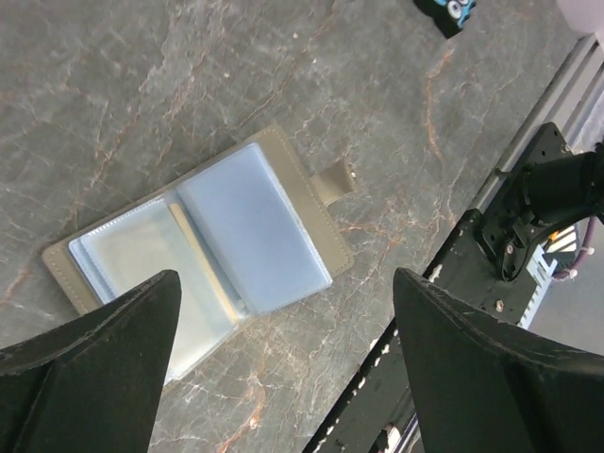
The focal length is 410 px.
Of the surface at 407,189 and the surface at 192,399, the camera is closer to the surface at 192,399.
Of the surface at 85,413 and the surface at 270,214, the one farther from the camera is the surface at 270,214.
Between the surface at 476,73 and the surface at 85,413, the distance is 0.46 m.
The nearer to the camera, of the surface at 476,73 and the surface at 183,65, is the surface at 183,65.
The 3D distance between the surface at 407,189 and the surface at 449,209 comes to 0.05 m.
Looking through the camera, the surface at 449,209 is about 0.38 m away.
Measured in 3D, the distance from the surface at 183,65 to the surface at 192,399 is 0.21 m.
